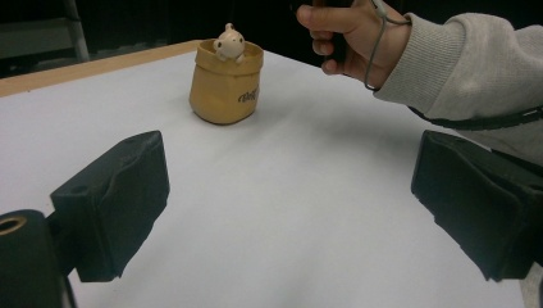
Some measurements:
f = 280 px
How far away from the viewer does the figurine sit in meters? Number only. 0.266
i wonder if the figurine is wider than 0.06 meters no
